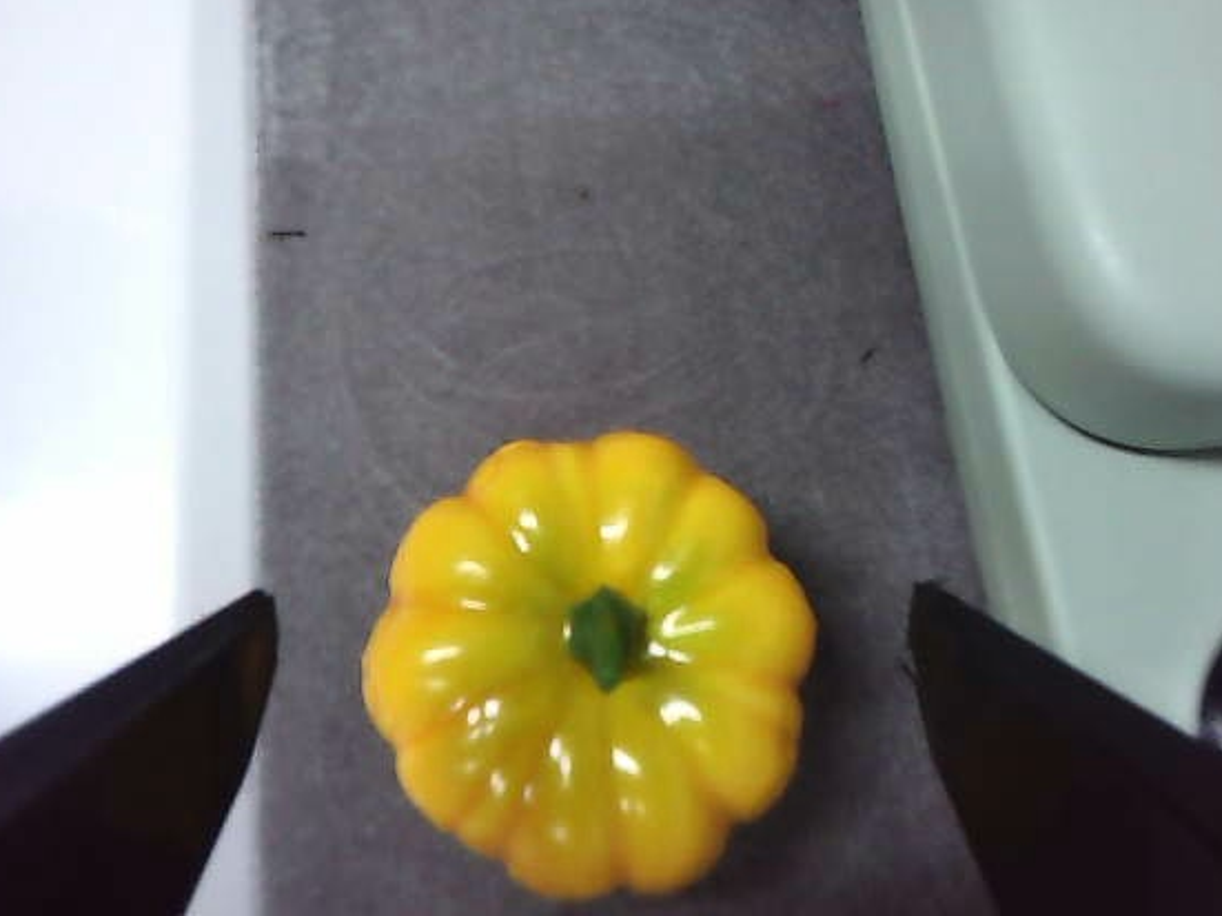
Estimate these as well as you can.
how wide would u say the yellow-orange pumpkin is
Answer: 7.4 cm
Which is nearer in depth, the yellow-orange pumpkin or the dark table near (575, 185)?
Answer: the yellow-orange pumpkin
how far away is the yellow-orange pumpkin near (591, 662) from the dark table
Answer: 12.7 cm
